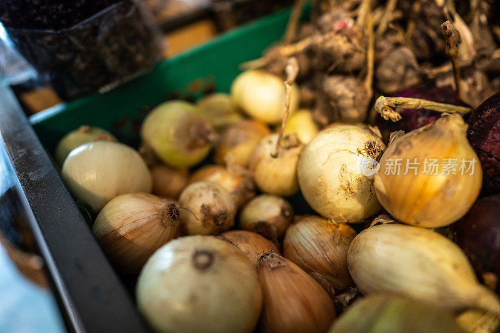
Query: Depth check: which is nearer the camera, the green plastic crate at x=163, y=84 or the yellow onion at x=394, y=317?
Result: yellow onion
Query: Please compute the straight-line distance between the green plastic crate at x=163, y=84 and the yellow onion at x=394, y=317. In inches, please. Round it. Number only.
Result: 15
